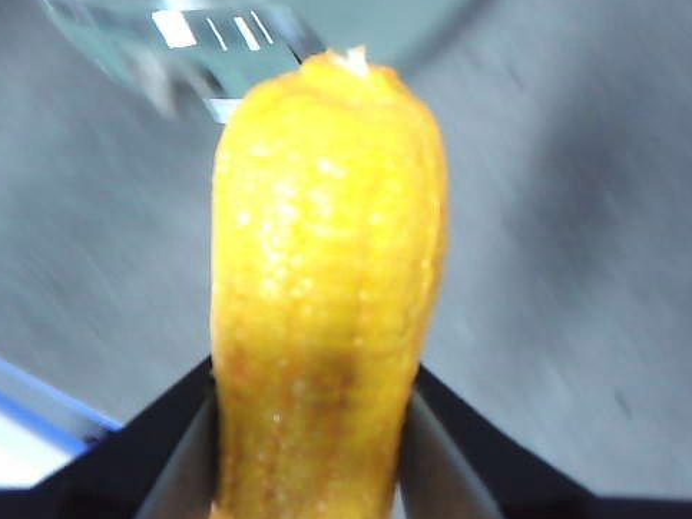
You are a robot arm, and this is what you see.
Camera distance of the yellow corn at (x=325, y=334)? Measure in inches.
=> Approx. 3.8 in.
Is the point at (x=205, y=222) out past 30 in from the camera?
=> No.
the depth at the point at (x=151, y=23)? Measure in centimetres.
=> Approx. 23.0 cm.
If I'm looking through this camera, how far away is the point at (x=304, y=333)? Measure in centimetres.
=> Approx. 9.7 cm.
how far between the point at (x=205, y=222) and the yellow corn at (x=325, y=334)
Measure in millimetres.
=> Approx. 266 mm.
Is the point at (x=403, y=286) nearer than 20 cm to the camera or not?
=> Yes.
